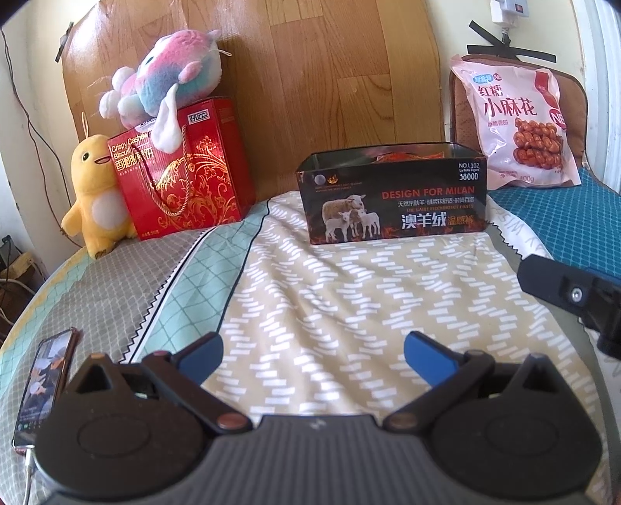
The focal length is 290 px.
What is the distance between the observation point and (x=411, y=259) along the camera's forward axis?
10.35 inches

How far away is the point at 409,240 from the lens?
0.932ft

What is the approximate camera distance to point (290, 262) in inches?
11.57

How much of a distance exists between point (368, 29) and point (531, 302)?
1.463 ft

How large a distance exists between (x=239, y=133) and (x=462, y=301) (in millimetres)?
424

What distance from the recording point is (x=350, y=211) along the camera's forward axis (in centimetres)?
29.4

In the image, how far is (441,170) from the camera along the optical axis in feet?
0.849

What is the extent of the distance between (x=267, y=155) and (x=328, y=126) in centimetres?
12.0

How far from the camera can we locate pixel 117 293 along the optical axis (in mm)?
300

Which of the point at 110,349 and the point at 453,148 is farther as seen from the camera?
the point at 453,148

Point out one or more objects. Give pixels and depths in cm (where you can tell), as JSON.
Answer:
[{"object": "pastel plush toy", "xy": [163, 78], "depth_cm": 28.1}, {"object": "black open-topped box", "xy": [392, 196], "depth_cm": 28.0}, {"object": "yellow plush duck", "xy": [97, 198], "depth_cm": 38.6}, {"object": "red biscuit gift box", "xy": [183, 171], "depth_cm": 38.9}, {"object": "phone", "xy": [45, 389]}]

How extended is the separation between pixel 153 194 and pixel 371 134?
1.248 ft

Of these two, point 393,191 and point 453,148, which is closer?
point 393,191

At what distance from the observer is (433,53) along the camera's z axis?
34.8cm

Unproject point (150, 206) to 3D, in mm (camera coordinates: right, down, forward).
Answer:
(-280, -100, 418)

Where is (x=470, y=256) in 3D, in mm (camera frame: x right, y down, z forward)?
(144, -10, 245)

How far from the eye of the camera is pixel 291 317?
0.712ft

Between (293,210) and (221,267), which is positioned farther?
(293,210)
